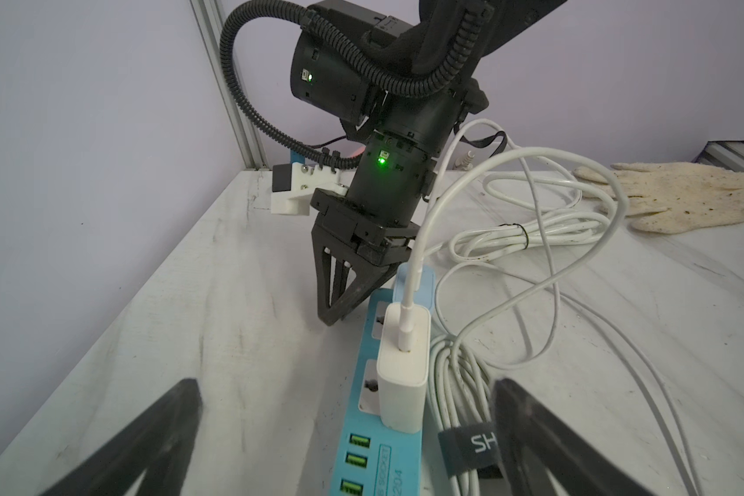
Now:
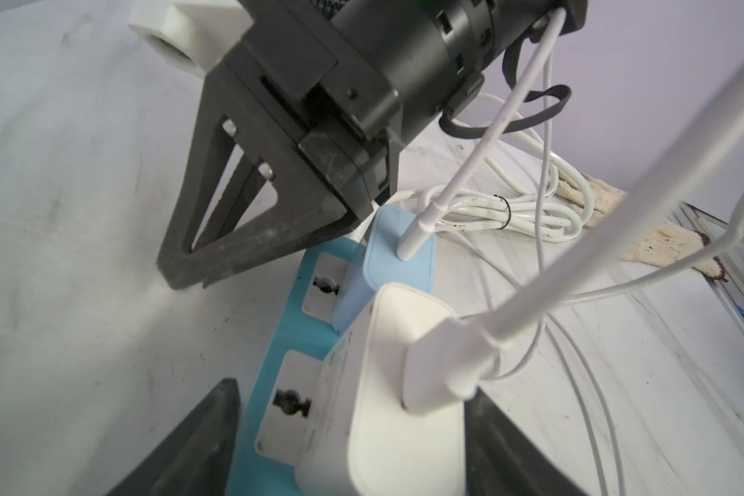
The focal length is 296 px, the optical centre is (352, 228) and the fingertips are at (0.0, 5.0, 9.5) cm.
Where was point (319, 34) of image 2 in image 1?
[348, 214]
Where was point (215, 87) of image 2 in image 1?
[316, 236]
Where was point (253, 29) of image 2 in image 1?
[322, 218]
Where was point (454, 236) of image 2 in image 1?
[481, 266]
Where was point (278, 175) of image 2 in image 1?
[353, 265]
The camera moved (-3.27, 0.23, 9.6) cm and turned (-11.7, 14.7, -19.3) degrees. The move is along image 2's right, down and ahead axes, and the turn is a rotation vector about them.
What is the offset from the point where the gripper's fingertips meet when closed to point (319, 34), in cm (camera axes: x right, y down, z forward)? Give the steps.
In image 1: (348, 214)
Lens distortion: small, but non-square pixels can throw off triangulation
Depth ~ 9.3 cm
Right of the camera ~ -1.0 cm
Down from the camera ~ -5.7 cm
Offset = (right, down, depth) - fingertips = (-1.0, -5.7, 9.3) - (0.0, 5.0, 9.5) = (-1.0, -10.7, -0.2) cm
Is that point where the fingertips would close? no
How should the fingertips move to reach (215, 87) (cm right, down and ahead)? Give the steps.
In image 1: (316, 236)
Lens distortion: small, but non-square pixels can throw off triangulation
Depth ~ 11.0 cm
Right of the camera ~ -5.1 cm
Down from the camera ~ -4.9 cm
Offset = (right, down, depth) - fingertips = (-5.1, -4.9, 11.0) - (0.0, 5.0, 9.5) = (-5.1, -9.9, 1.5) cm
Is that point where the fingertips would close? no
